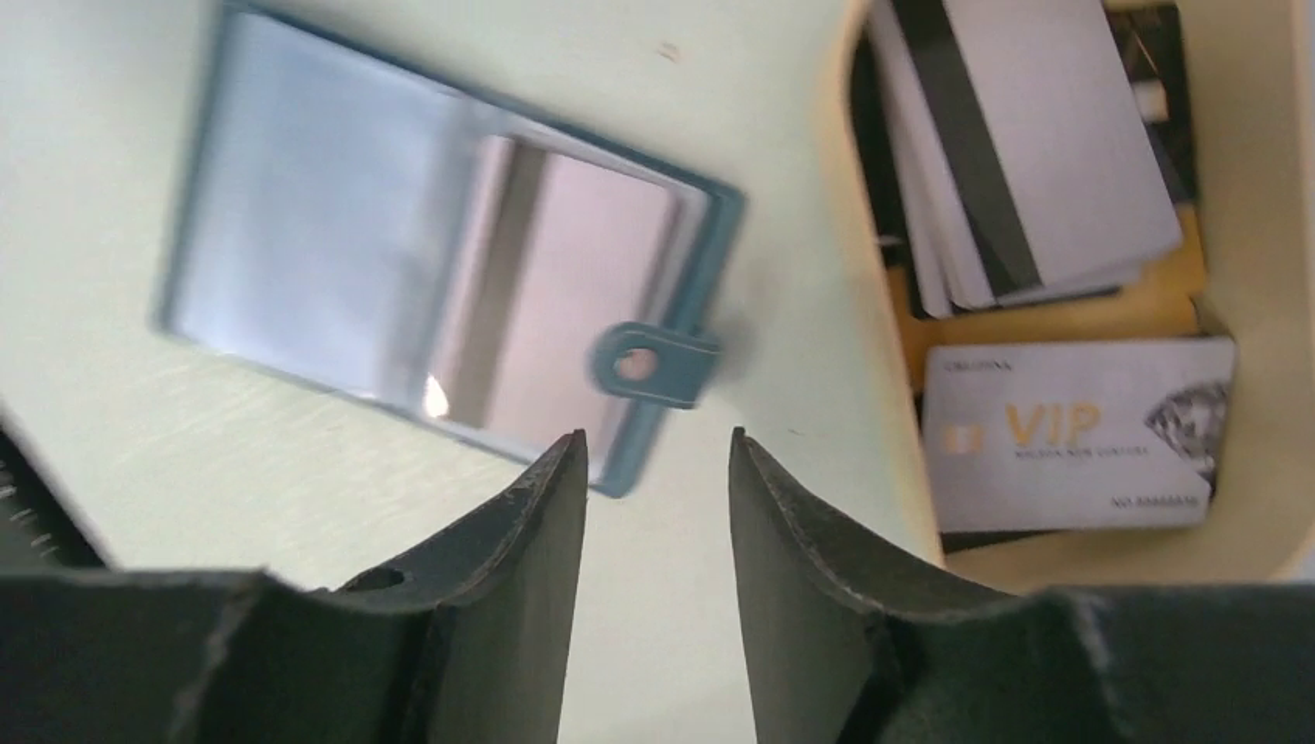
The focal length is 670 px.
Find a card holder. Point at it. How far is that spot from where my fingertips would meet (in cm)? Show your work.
Where the fingertips would meet: pixel (656, 448), depth ≈ 14.9 cm
Card holder: pixel (445, 256), depth ≈ 19.5 cm
Ahead = object depth - fingertip depth = 19.5 - 14.9 = 4.6 cm
Right of the fingertips ≈ -6.2 cm
Down from the fingertips ≈ -5.1 cm
Total distance = sqrt(ahead^2 + right^2 + down^2) = sqrt(4.6^2 + (-6.2)^2 + (-5.1)^2) = 9.3 cm
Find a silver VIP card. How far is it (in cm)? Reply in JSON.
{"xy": [1070, 427], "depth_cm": 18.9}
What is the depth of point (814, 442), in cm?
21.6
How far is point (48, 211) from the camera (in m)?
0.205
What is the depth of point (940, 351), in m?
0.184
